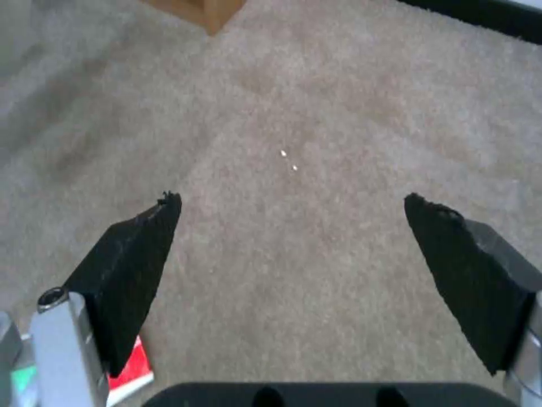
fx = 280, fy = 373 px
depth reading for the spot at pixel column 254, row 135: 47 cm
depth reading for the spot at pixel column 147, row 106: 50 cm
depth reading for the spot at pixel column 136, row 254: 9 cm
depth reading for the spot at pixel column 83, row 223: 39 cm
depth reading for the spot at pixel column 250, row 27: 61 cm
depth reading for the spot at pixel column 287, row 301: 34 cm
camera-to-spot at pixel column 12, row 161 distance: 44 cm
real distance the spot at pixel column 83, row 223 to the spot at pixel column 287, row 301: 30 cm
